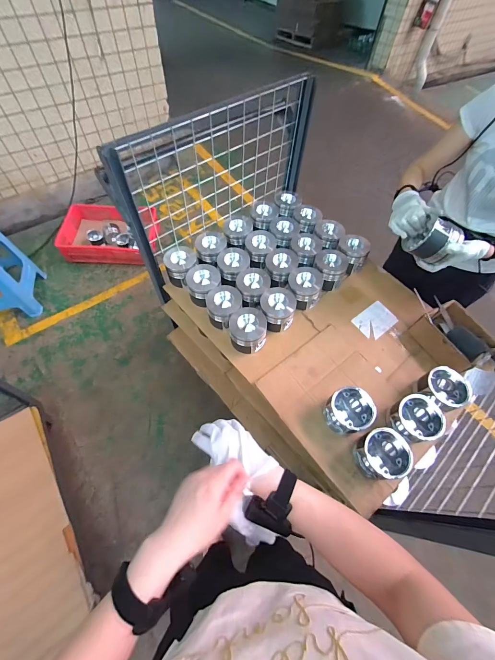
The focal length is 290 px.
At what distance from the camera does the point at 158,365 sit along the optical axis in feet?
5.264

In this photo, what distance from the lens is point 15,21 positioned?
1532mm

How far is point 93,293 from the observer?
1.878 metres

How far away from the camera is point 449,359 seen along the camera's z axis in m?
0.845

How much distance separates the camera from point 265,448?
1.094 m

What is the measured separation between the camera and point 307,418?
31.99 inches

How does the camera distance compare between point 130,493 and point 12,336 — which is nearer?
point 130,493

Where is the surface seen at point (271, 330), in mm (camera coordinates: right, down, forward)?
(78, 2, 921)

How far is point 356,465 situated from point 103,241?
6.603ft

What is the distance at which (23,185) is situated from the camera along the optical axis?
210.2cm

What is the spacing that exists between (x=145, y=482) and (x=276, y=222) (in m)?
1.271

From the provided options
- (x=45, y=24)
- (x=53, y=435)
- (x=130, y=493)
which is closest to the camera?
(x=130, y=493)

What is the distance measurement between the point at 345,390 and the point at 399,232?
0.467 metres

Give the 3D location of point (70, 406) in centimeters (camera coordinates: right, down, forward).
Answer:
(-93.4, 40.1, 150.2)

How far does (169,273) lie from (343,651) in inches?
37.74

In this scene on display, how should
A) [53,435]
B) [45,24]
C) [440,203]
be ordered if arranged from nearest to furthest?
1. [440,203]
2. [53,435]
3. [45,24]

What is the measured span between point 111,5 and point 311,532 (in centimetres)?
267.5

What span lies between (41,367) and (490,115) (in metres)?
2.115

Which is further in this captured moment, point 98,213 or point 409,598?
point 98,213

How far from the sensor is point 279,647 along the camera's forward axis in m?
0.246

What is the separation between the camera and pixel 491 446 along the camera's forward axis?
1.962ft

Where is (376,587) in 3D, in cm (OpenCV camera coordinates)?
(15.2, 30.4, 33.7)

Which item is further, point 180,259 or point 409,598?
point 180,259
